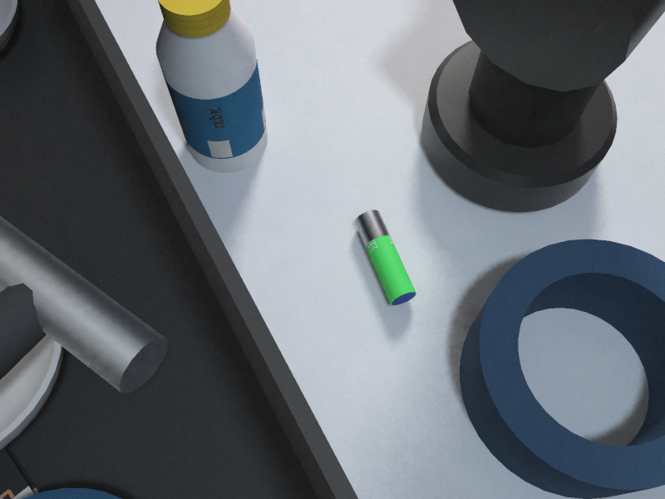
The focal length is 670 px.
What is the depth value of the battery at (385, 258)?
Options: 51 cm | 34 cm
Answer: 34 cm
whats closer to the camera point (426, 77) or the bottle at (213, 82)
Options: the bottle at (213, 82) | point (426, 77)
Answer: the bottle at (213, 82)
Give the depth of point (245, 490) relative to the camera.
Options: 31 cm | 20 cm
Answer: 31 cm
